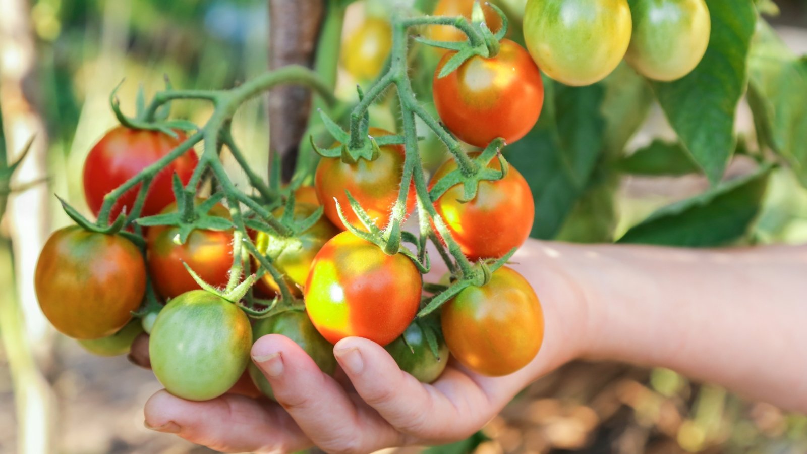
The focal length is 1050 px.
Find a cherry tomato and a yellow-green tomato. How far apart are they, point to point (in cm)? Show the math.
Cherry tomato: pixel (361, 291), depth ~ 30.4 cm
Yellow-green tomato: pixel (199, 346), depth ~ 30.5 cm
Difference in the image plane ~ 5.0 cm
Depth difference = 30.5 - 30.4 = 0.1 cm
Total distance = sqrt(difference in the image plane**2 + depth difference**2) = sqrt(5.0**2 + 0.1**2) = 5.0 cm
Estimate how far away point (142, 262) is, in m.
0.33
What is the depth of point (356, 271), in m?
0.30
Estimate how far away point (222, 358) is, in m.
0.31
